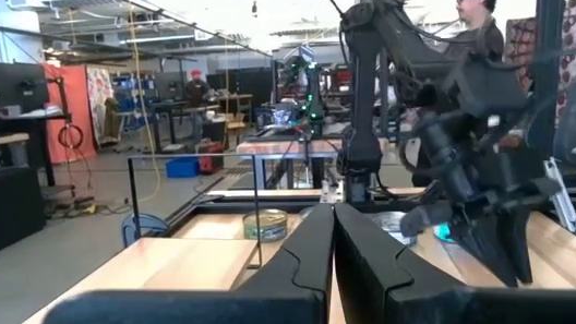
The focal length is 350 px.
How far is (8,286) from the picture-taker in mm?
2332

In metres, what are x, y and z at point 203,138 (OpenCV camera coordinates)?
(-1.108, -0.317, 4.722)

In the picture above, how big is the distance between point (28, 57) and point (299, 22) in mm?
3577

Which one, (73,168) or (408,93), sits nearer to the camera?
(408,93)

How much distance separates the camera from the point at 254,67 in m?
4.74

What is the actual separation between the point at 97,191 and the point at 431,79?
171.18 inches

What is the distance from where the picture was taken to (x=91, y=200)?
3742 millimetres

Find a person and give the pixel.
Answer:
(481,14)

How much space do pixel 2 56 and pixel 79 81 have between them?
964 mm

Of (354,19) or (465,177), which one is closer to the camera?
(465,177)

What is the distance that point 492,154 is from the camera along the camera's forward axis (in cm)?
34.8

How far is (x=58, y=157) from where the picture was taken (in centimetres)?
441.0

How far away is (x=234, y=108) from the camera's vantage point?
15.434 ft

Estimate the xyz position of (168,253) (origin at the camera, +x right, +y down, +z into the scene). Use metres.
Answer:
(-0.176, 0.136, 0.531)

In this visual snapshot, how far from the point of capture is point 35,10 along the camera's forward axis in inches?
186.55

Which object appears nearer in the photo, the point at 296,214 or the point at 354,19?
the point at 354,19

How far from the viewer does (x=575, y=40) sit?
2426mm

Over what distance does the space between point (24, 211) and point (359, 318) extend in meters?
3.84
